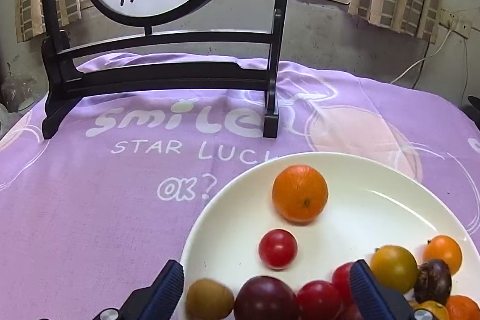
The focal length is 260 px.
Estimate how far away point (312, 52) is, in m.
0.858
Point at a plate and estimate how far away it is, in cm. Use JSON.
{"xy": [375, 206], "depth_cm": 23.4}
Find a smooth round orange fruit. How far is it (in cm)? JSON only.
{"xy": [298, 189], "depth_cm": 19.2}
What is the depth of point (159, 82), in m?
0.319
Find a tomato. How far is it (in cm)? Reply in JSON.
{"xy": [277, 247], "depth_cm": 18.3}
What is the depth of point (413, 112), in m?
0.374
